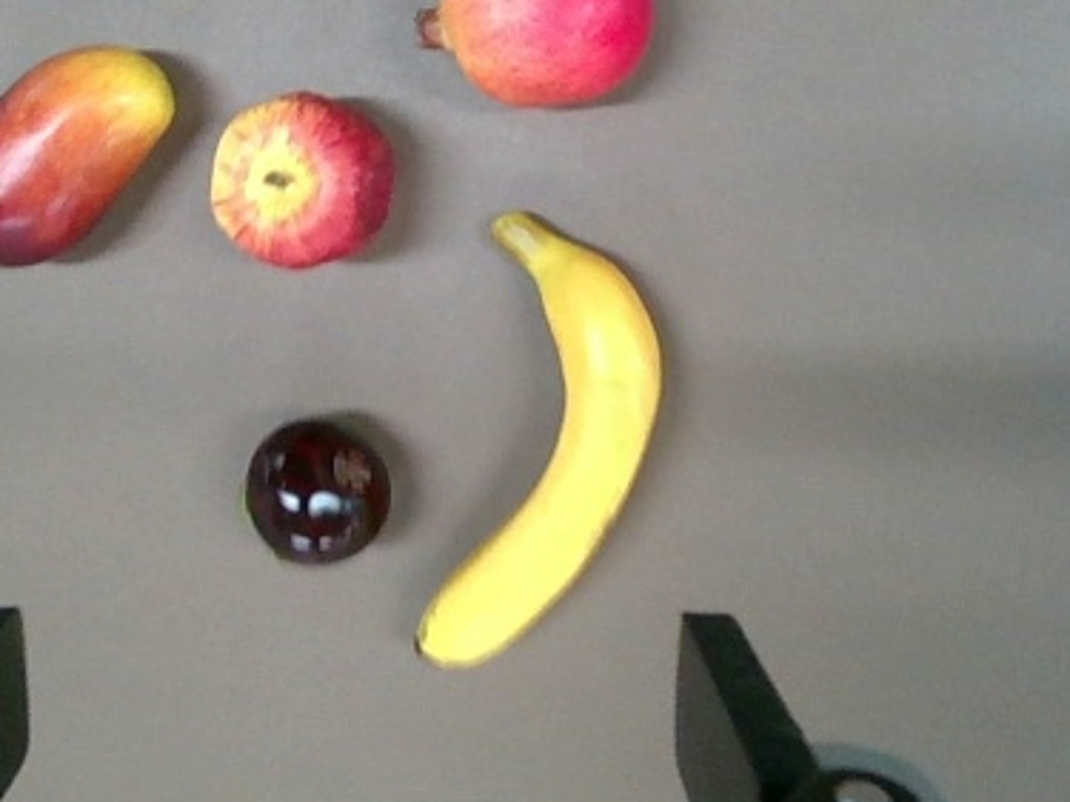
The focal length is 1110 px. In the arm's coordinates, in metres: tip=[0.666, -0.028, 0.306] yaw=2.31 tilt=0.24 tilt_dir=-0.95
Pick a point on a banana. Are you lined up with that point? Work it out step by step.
Banana: pixel (569, 440)
Spot straight below the gripper: (558, 368)
Offset right in the image ~ 0.003 m
Offset up in the image ~ -0.029 m
Image right, in the arm's axes = (cos(yaw), sin(yaw)) = (cos(2.31), sin(2.31)) = (-0.674, 0.739)
Image up, in the arm's axes = (-sin(yaw), cos(yaw)) = (-0.739, -0.674)
Move = offset right * image right + offset up * image up = 0.003 * (-0.674, 0.739) + (-0.029) * (-0.739, -0.674) = (0.019, 0.022) m
Goal = tip + move = (0.666, -0.028) + (0.019, 0.022) = (0.685, -0.006) m
Length of the move = sqrt(0.019**2 + 0.022**2) = 0.029 m
Lined up (within 0.02 m)? 0.029 >= 0.02, so no
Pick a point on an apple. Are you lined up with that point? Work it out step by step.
Apple: pixel (301, 178)
Spot straight below the gripper: (558, 368)
Offset right in the image ~ -0.090 m
Offset up in the image ~ 0.075 m
Image right, in the arm's axes = (cos(yaw), sin(yaw)) = (cos(2.31), sin(2.31)) = (-0.674, 0.739)
Image up, in the arm's axes = (-sin(yaw), cos(yaw)) = (-0.739, -0.674)
Move = offset right * image right + offset up * image up = -0.090 * (-0.674, 0.739) + 0.075 * (-0.739, -0.674) = (0.005, -0.117) m
Goal = tip + move = (0.666, -0.028) + (0.005, -0.117) = (0.671, -0.145) m
Length of the move = sqrt(0.005**2 + (-0.117)**2) = 0.117 m
Lined up (within 0.02 m)? 0.117 >= 0.02, so no
